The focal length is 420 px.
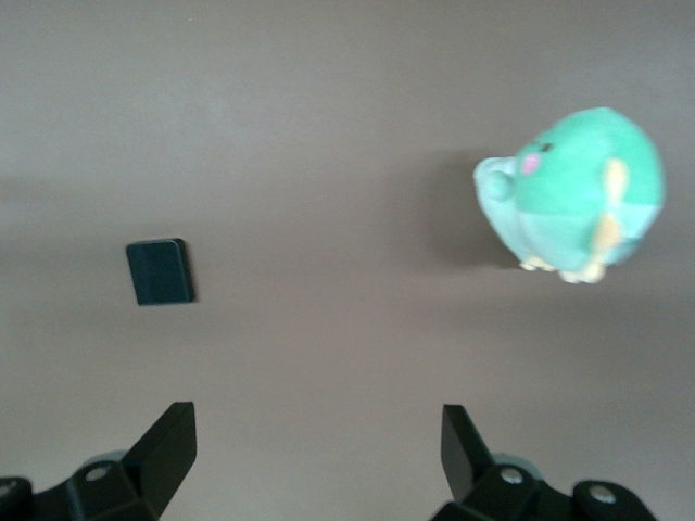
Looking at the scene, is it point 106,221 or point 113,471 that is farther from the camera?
point 106,221

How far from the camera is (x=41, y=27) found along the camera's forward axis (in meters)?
0.487

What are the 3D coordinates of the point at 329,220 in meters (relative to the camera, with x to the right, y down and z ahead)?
(-0.025, -0.049, 0.505)

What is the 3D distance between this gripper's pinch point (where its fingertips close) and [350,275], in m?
0.357

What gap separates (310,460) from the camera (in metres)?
0.589

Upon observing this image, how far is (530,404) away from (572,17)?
17.47 inches

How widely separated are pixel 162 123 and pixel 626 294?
1.913 feet

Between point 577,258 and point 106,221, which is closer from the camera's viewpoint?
point 577,258

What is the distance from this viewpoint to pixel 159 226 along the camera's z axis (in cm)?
53.1

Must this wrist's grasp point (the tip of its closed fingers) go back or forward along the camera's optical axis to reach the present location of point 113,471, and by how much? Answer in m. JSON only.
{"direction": "back", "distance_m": 0.055}

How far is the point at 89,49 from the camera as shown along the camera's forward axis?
48.7cm

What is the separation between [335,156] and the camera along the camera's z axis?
0.486 metres

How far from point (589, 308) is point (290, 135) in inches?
15.99

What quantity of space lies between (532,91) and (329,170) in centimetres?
23.6

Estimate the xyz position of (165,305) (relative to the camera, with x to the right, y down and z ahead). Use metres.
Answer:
(-0.245, 0.058, 0.555)

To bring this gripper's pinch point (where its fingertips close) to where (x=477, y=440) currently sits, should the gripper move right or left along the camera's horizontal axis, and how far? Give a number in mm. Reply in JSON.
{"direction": "right", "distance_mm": 48}

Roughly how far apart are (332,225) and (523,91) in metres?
0.256

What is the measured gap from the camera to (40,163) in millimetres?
528

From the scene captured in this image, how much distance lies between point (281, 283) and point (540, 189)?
0.324 metres

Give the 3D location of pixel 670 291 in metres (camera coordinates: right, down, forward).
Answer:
(0.369, 0.034, 0.479)

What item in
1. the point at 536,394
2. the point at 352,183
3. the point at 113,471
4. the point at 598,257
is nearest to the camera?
the point at 113,471

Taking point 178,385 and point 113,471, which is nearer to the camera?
point 113,471

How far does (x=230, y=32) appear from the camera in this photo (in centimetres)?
46.6

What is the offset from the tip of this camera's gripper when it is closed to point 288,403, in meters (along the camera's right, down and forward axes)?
(-0.073, 0.132, 0.406)

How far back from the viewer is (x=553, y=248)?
0.334 m

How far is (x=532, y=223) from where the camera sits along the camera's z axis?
336mm

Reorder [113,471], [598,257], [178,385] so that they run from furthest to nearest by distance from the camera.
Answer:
1. [178,385]
2. [598,257]
3. [113,471]
